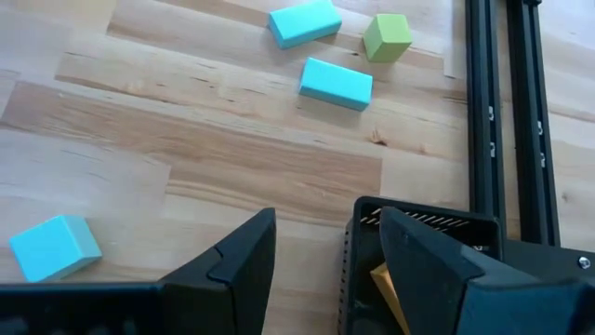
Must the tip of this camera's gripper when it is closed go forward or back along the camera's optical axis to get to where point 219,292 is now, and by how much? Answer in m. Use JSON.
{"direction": "back", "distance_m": 0.055}

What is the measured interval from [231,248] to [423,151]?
251 mm

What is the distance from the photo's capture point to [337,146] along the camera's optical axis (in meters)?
0.267

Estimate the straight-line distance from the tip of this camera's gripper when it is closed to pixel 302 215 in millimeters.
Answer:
139

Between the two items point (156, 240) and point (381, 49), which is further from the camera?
point (381, 49)

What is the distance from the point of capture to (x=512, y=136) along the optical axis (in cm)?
30.8

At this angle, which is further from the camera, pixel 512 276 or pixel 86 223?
pixel 86 223

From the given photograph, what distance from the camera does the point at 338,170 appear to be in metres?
0.262

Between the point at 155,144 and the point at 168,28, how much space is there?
0.345ft

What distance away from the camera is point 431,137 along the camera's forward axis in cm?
29.1

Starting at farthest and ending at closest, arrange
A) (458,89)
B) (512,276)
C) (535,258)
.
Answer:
(458,89), (535,258), (512,276)

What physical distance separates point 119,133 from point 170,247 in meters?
0.095

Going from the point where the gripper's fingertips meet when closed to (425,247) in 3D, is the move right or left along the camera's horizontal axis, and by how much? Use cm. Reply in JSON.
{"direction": "right", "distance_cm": 2.0}

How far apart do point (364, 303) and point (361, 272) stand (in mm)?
24

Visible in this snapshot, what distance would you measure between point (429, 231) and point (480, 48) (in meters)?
0.300

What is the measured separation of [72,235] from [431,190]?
0.903 feet

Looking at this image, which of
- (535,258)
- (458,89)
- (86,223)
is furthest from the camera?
(458,89)

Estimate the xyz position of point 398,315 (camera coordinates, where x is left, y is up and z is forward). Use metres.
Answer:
(-0.071, -0.110, 0.226)

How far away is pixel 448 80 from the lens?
1.019 feet

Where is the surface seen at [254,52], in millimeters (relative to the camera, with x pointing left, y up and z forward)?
(45, 104, 271)

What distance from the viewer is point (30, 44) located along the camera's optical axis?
0.230 meters

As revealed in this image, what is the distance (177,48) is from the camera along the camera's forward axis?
256mm

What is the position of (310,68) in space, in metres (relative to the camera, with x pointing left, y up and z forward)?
(-0.005, 0.086, 0.260)

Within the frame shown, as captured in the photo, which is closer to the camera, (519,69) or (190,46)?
(190,46)

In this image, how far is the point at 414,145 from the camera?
0.284m

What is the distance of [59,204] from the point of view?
0.688ft

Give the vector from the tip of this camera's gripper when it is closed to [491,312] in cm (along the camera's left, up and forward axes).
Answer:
(-2.3, -0.7, -5.6)
